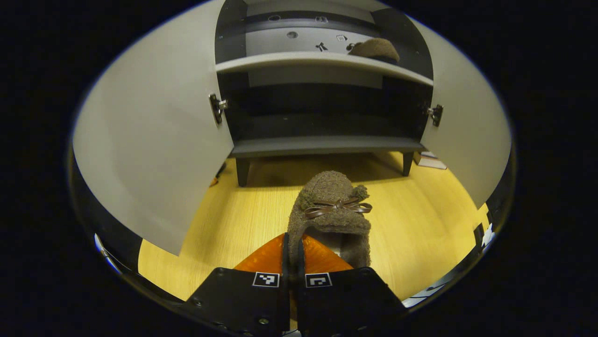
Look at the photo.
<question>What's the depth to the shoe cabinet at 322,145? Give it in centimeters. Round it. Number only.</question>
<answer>27</answer>
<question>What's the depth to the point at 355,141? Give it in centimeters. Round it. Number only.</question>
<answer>28</answer>
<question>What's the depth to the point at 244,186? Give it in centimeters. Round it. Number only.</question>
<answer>35</answer>
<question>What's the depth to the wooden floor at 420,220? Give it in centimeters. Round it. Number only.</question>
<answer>23</answer>
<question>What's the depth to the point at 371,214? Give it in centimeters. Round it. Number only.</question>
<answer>27</answer>
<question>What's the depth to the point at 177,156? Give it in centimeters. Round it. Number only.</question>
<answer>13</answer>
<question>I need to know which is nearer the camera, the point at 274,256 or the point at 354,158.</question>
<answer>point at 274,256</answer>
